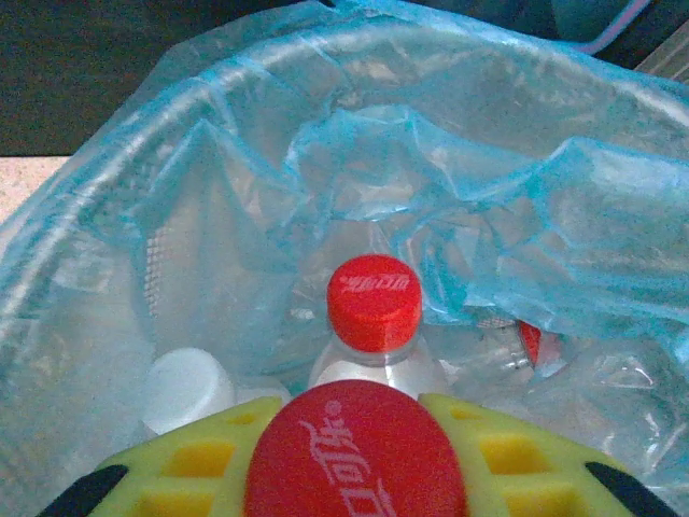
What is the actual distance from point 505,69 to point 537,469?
0.420 ft

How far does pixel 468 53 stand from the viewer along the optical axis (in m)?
0.138

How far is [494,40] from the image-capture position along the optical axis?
13.6 centimetres

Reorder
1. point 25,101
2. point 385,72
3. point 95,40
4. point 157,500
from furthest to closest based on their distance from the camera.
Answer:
1. point 25,101
2. point 95,40
3. point 385,72
4. point 157,500

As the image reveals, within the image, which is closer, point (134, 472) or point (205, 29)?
point (134, 472)

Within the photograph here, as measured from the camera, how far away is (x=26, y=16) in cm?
26.7

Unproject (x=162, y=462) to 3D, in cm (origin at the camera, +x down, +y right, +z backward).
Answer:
(3.1, -2.8, -6.4)

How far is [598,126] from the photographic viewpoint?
149mm

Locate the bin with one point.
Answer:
(141,140)

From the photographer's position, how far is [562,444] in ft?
0.224

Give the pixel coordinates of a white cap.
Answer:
(188,388)

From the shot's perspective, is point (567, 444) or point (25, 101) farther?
point (25, 101)

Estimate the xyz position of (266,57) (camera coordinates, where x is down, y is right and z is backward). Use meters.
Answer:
(-0.059, -0.023, -0.121)

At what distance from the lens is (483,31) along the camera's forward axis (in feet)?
0.448

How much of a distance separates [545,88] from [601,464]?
0.126m

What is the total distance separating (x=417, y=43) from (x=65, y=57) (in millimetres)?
287

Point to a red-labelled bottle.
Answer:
[355, 431]

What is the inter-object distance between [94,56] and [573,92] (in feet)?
1.037

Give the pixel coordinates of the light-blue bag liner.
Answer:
(484, 194)

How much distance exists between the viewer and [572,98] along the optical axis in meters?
0.145

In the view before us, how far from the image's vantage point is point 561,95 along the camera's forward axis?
5.69 inches
